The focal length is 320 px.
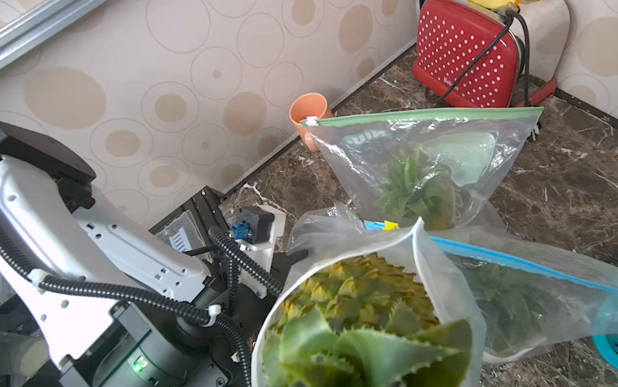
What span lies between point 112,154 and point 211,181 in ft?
0.709

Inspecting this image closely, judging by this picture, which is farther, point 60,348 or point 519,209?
point 519,209

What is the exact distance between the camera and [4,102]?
22.00 inches

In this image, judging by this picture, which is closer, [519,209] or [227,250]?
[227,250]

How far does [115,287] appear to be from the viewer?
0.865 ft

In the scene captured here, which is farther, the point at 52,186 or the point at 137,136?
the point at 137,136

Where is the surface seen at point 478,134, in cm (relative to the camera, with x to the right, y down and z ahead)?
(18.7, -6.1, 33.3)

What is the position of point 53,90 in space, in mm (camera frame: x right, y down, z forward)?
(-410, -155, 580)

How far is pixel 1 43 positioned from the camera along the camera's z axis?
496 millimetres

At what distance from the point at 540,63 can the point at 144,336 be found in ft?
2.331

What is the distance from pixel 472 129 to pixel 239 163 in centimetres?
63.3

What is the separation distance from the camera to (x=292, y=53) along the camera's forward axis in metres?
0.750

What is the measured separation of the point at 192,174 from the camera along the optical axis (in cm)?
80.5

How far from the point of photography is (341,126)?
1.270 ft

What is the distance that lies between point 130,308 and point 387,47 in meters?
0.852

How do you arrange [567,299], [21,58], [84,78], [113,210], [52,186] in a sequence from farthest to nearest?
[84,78], [21,58], [113,210], [52,186], [567,299]

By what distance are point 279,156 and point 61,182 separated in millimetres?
501

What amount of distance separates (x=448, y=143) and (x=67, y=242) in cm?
37.2

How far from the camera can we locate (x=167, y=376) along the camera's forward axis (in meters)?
0.250

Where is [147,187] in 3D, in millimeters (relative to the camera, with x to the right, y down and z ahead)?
(-353, -12, 769)

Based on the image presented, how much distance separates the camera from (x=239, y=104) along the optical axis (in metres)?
0.760

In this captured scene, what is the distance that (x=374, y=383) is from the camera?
77mm

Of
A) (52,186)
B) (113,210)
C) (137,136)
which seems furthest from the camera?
(137,136)
